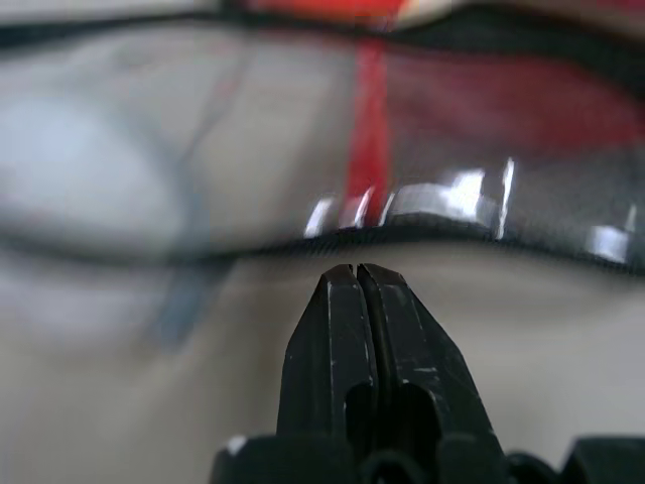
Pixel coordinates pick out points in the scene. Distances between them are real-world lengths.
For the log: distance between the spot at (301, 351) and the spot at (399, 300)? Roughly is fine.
2 centimeters
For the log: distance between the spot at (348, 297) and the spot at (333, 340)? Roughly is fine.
1 centimeter
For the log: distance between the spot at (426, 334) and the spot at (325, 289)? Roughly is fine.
2 centimeters
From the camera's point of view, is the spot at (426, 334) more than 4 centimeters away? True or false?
true
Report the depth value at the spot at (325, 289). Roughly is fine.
8 centimeters
